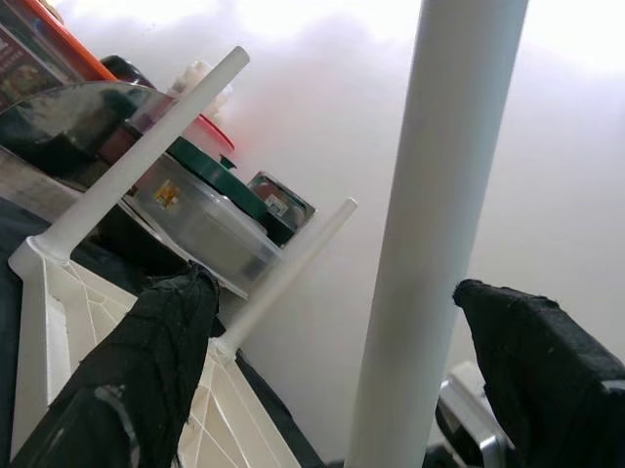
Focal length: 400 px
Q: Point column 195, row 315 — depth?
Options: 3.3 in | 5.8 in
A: 3.3 in
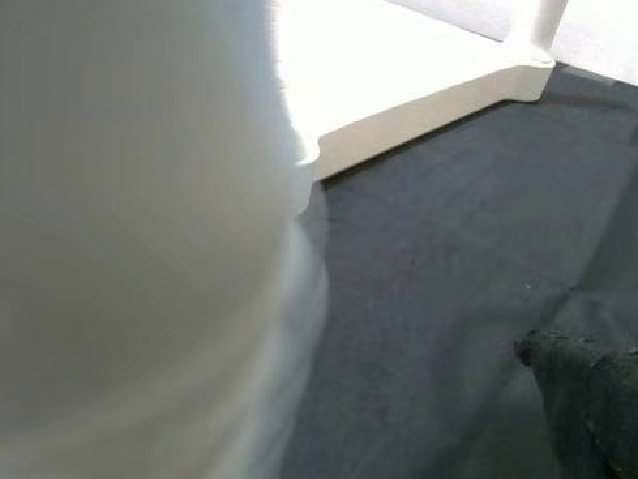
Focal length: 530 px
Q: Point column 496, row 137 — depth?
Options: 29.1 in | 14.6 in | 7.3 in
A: 14.6 in
